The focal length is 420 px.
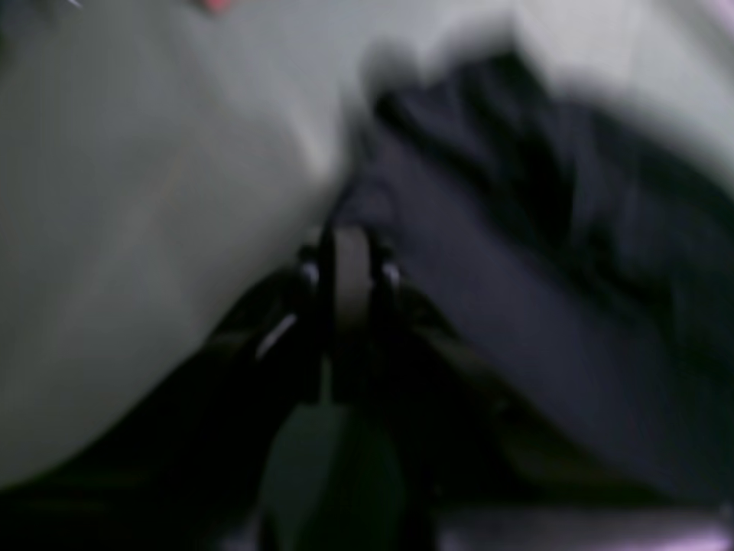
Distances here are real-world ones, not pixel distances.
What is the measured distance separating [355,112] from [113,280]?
0.599 ft

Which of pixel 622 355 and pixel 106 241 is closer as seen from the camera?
pixel 106 241

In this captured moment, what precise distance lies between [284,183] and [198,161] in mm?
52

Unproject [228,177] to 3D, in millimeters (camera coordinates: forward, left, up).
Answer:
(243, 83, 58)

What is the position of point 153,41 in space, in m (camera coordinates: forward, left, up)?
(0.245, 0.131, 0.143)

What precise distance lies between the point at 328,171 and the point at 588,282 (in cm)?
20.6

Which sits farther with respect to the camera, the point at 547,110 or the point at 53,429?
the point at 547,110

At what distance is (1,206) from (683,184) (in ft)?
1.56

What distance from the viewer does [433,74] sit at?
0.996ft

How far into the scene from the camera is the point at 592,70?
0.36 m

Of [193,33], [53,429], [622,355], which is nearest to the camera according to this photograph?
[53,429]

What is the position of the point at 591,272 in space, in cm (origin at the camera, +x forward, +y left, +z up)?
(31.7, -16.4, 0.2)

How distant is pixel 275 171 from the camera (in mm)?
254

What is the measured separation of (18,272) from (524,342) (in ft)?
1.00

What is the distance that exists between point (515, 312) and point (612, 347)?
8.0cm

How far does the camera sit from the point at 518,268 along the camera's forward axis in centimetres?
30.4

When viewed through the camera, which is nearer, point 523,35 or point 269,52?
point 269,52

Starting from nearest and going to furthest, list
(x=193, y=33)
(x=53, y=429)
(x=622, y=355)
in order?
(x=53, y=429) < (x=193, y=33) < (x=622, y=355)

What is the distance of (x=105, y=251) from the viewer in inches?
8.44

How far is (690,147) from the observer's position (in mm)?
369

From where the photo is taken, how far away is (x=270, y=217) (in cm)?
24.6

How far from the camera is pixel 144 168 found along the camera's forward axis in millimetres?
229

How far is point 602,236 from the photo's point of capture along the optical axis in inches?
12.64
